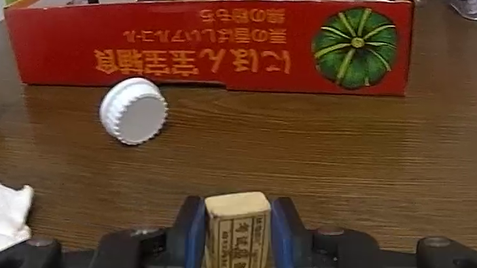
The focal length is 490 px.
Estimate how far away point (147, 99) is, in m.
0.290
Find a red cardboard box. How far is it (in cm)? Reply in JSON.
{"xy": [82, 31], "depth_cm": 36.5}
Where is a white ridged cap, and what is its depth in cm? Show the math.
Location: (133, 113)
Edges: (104, 128), (161, 95)
Apparent span = sqrt((161 - 104)^2 + (128 - 95)^2) = 66 px
Physical span ≈ 4.1 cm
Distance = focal length * physical span / apparent span = 490 * 4.1 / 66 = 30.4 cm
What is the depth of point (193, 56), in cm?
35.5
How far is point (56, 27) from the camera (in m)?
0.369
